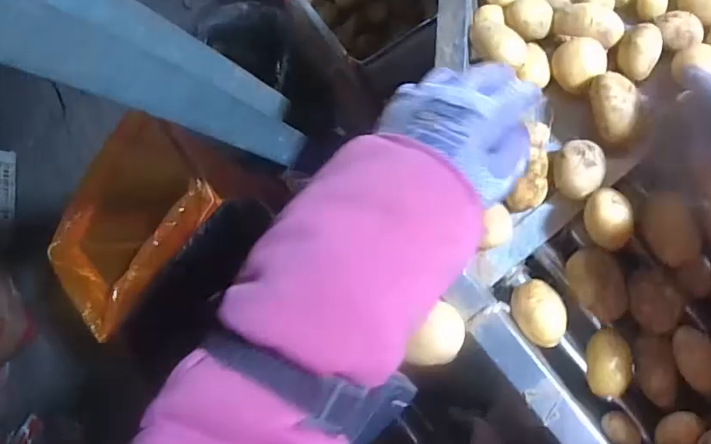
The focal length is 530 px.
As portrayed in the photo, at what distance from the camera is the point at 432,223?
0.26 metres

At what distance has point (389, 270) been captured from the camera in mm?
252

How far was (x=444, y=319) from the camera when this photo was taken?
355 mm

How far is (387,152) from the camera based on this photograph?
0.859 feet

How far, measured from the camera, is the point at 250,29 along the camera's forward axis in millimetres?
1272

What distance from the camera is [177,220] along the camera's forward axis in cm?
69.4

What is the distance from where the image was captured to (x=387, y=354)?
0.25 meters
